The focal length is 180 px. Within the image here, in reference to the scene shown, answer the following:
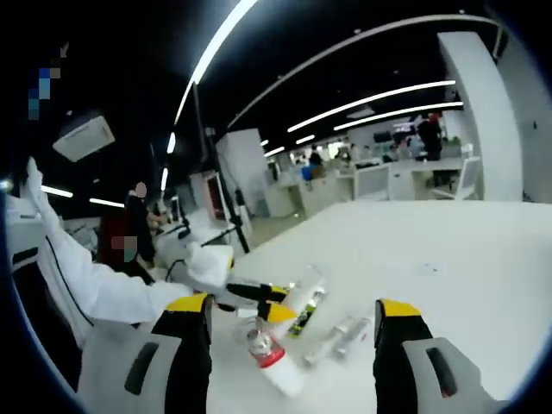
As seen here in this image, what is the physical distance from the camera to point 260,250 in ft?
2.596

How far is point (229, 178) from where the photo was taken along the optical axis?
4.360 meters

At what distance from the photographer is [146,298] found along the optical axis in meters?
0.238

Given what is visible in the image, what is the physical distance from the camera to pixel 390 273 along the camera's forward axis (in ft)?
1.297

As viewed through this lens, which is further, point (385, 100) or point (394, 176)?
point (385, 100)

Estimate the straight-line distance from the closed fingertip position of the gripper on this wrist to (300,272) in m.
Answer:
0.432

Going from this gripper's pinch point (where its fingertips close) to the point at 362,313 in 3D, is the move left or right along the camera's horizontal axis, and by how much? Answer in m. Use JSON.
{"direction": "right", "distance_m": 0.143}

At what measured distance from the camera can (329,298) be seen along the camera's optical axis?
0.392 m

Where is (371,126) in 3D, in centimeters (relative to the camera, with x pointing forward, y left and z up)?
(428.4, -233.6, 247.9)

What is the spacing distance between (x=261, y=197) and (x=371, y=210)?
3.680 meters

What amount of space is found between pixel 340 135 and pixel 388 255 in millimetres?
5046

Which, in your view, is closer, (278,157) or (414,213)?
(414,213)

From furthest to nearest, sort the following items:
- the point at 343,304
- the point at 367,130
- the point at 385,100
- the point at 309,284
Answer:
1. the point at 367,130
2. the point at 385,100
3. the point at 343,304
4. the point at 309,284

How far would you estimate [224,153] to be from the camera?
424.8 centimetres

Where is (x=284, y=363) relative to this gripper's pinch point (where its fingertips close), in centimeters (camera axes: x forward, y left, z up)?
(3.4, 1.5, -11.9)

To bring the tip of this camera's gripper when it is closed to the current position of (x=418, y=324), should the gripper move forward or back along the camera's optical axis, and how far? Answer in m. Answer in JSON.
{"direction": "back", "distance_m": 0.065}

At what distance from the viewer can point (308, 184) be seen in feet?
9.660

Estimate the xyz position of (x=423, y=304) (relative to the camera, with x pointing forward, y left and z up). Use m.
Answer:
(0.260, -0.274, -0.182)

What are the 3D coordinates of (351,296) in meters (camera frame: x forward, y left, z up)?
(0.376, -0.148, -0.189)

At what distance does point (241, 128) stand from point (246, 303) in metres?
5.091

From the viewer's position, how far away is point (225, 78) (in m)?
2.201

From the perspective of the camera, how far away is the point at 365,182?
1.671 m

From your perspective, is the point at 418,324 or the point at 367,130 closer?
the point at 418,324

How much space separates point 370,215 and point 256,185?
3776 millimetres

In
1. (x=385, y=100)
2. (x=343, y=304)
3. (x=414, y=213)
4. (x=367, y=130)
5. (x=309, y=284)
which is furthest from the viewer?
(x=367, y=130)

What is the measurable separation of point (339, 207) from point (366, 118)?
4537mm

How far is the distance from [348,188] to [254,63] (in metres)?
2.430
